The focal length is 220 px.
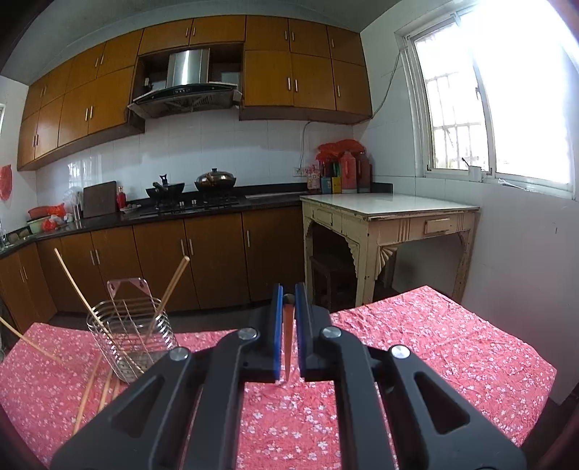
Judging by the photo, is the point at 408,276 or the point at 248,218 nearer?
the point at 248,218

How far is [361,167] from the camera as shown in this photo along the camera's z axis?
1732 mm

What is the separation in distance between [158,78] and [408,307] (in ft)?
7.782

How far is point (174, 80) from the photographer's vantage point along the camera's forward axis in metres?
1.209

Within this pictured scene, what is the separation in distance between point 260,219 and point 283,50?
1.379m

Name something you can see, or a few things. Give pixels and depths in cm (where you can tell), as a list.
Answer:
- pale side table [391, 217]: 70.1 cm
- holder [130, 336]

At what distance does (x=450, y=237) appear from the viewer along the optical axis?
44.03 inches

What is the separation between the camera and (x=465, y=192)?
95.6 centimetres

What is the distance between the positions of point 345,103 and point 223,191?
1219 millimetres

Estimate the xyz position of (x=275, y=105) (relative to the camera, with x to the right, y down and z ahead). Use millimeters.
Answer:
(-100, -954, 1425)

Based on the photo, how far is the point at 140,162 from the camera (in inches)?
60.96

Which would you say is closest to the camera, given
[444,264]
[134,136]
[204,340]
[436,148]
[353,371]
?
[353,371]

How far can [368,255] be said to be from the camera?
0.732 meters

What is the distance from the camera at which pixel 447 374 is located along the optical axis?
24.7cm

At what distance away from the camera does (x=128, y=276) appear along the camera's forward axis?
1228 millimetres

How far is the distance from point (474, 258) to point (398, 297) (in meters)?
0.841

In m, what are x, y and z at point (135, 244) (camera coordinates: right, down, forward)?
(-1.000, 0.054, 1.203)

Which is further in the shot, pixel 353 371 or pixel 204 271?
pixel 204 271
